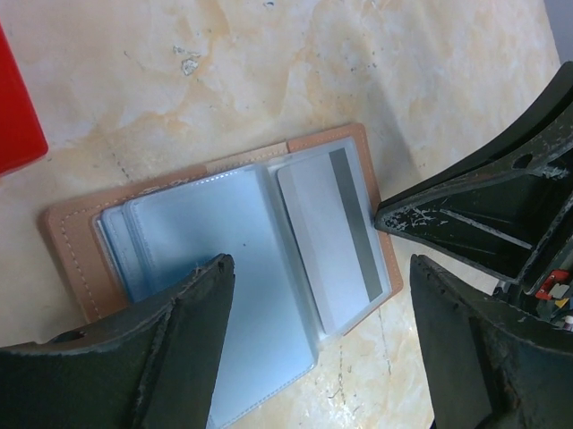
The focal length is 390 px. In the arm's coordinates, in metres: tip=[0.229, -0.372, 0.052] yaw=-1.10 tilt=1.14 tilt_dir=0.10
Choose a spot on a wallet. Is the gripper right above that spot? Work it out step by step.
Wallet: at (270, 206)
Where the gripper would land: (273, 265)
Error right in the image ≈ -0.003 m
Error up in the image ≈ 0.027 m
Image right, in the arm's axes = (cos(yaw), sin(yaw)) = (cos(-1.10), sin(-1.10)) = (0.454, -0.891)
Image up, in the arm's axes = (-sin(yaw), cos(yaw)) = (0.891, 0.454)
Move = error right × image right + error up × image up = -0.003 × (0.454, -0.891) + 0.027 × (0.891, 0.454) = (0.023, 0.015) m
New position = tip + move = (0.229, -0.372) + (0.023, 0.015) = (0.252, -0.357) m
Distance to move = √(0.023² + 0.015²) = 0.027 m
Lined up (within 0.02 m)? 0.027 ≥ 0.02, so no
